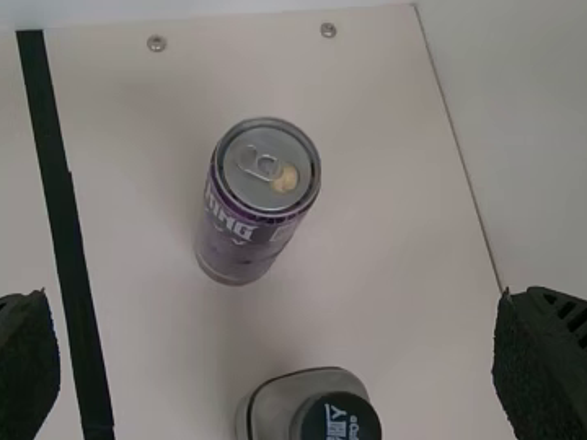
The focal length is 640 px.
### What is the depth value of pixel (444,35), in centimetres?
about 53.4 centimetres

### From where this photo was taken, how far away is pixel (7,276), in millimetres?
about 429 millimetres

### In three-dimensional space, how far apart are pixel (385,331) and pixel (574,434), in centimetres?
about 39.7 centimetres

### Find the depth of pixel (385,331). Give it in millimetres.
about 469 millimetres

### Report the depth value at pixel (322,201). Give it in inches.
about 19.4 inches

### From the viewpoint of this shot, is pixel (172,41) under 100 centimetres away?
yes

